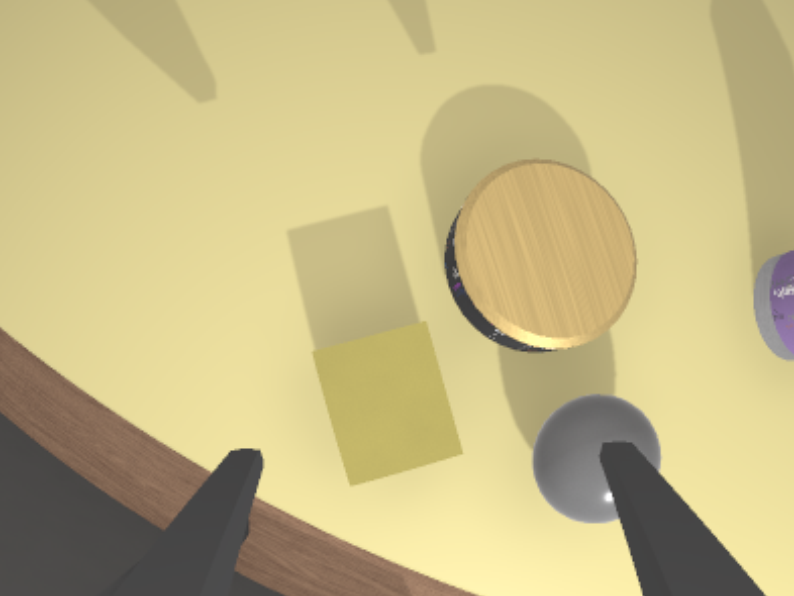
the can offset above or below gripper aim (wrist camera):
1.7 cm up
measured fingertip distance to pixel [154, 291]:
16.7 cm
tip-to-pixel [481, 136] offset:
2.8 cm to the right / 5.8 cm up / 16.7 cm forward
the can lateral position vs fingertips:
4.6 cm to the right
